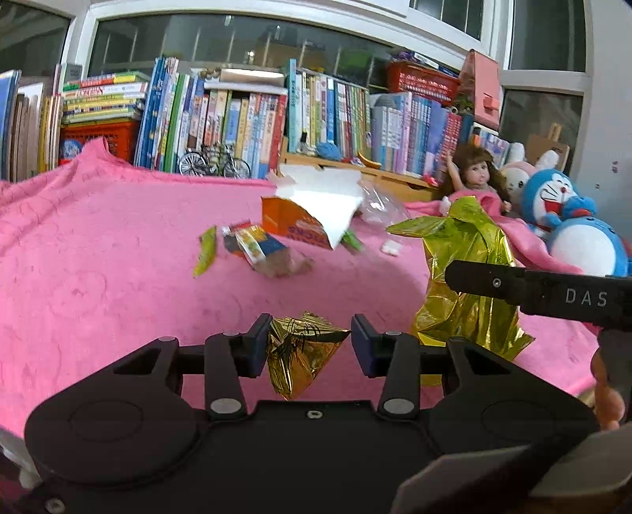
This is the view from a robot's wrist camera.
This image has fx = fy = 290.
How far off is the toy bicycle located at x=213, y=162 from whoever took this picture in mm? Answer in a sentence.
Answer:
The estimated depth of the toy bicycle located at x=213, y=162 from the camera is 671 millimetres.
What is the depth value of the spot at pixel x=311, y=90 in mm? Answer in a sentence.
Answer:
Along the camera's viewing axis, the spot at pixel x=311, y=90 is 685 millimetres out.
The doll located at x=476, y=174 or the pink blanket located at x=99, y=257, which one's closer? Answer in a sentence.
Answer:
Comparing the pink blanket located at x=99, y=257 with the doll located at x=476, y=174, the nearer to the camera is the pink blanket.
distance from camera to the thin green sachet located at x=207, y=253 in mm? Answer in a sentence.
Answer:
The camera sees the thin green sachet located at x=207, y=253 at a depth of 320 millimetres.
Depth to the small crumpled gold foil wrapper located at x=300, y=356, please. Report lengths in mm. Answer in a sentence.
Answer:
The camera is separated from the small crumpled gold foil wrapper located at x=300, y=356 by 131 millimetres.
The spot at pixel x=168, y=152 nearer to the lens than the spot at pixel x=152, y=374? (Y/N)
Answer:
N
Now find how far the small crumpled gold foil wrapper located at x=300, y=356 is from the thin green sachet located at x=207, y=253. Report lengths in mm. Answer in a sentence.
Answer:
Measured in 3D, the distance from the thin green sachet located at x=207, y=253 to the small crumpled gold foil wrapper located at x=300, y=356 is 224 millimetres.
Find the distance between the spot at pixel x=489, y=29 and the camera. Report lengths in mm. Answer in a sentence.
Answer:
By my estimate, the spot at pixel x=489, y=29 is 732 millimetres from the camera.
